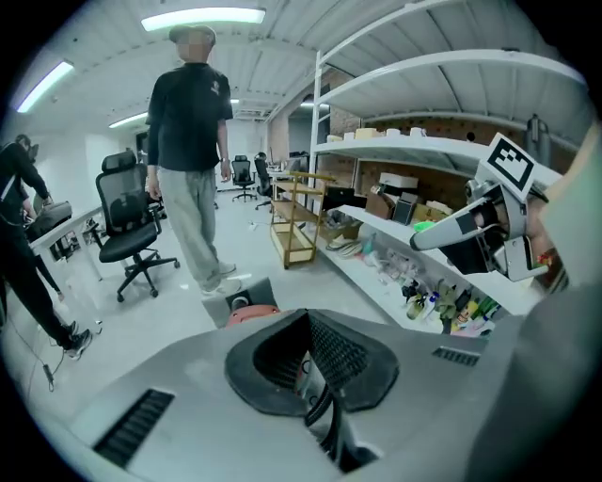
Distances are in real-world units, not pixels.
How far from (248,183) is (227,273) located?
3055 mm

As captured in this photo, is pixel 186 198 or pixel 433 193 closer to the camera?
pixel 186 198

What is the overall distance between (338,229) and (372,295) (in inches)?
23.81

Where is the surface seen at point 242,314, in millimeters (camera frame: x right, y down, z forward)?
(-190, 221, 379)

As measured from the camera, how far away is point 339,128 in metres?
1.58

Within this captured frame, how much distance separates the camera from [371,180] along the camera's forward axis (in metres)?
1.38

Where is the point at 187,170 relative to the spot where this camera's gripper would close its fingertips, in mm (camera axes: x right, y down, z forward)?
(-603, -409, 444)

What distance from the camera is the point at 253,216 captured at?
2.43 meters

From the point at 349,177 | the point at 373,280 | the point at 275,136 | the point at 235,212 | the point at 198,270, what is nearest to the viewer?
the point at 198,270

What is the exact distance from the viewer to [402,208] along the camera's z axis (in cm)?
65.1

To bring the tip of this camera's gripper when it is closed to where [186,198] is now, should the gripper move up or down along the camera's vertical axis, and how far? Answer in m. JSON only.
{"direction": "up", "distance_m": 0.276}

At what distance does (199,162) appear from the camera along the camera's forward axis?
0.59 metres

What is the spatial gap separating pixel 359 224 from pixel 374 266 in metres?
0.48

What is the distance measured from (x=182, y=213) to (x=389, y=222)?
3.590 ft

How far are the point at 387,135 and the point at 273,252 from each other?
136.6 centimetres

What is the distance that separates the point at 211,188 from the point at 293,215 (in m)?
0.57

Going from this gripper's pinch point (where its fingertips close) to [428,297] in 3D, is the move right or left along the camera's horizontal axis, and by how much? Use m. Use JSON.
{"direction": "right", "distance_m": 0.643}

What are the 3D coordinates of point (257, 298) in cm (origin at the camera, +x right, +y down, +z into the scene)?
(-19.4, 23.1, 53.2)

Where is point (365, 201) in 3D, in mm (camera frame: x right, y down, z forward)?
(414, -273, 927)

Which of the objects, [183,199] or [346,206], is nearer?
[183,199]

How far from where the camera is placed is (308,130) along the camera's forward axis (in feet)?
5.79

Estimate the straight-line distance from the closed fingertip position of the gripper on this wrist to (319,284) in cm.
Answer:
104.2

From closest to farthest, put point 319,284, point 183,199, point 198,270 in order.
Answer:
point 183,199, point 198,270, point 319,284

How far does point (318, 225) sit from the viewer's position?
1141mm

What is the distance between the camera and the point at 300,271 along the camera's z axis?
1233 millimetres

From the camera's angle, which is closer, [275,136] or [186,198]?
[186,198]

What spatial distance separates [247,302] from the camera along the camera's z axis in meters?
0.50
